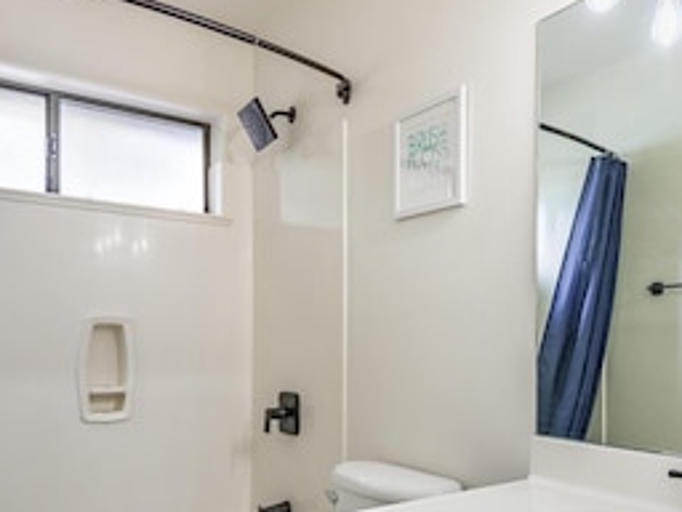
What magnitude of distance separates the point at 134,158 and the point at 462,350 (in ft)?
5.71

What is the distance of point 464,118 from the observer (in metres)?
1.75

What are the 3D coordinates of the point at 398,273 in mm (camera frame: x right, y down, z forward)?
(187, 69, 1963)

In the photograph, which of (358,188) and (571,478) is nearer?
(571,478)

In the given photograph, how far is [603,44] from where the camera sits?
57.4 inches

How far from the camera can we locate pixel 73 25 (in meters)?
2.62

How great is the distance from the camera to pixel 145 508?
8.07 feet

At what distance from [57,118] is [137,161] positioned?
32cm

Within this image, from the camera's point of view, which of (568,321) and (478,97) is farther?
(478,97)

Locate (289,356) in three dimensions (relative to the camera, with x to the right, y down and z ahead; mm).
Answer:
(-192, 413, 2510)

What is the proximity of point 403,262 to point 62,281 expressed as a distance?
130 centimetres

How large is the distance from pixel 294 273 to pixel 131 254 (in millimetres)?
637

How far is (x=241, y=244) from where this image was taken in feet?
9.33

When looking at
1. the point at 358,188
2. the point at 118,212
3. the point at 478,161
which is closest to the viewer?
the point at 478,161

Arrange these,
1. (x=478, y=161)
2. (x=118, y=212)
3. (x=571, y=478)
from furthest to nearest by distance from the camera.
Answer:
(x=118, y=212) > (x=478, y=161) > (x=571, y=478)

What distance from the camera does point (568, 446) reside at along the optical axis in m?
1.35

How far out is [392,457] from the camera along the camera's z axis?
74.1 inches

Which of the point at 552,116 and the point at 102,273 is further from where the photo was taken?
the point at 102,273

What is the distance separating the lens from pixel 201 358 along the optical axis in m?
2.68

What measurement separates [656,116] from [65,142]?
2.17 metres

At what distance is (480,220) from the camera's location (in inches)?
66.2

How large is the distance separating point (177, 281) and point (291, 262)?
50cm

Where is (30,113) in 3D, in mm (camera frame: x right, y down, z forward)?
(-1144, -497, 2642)
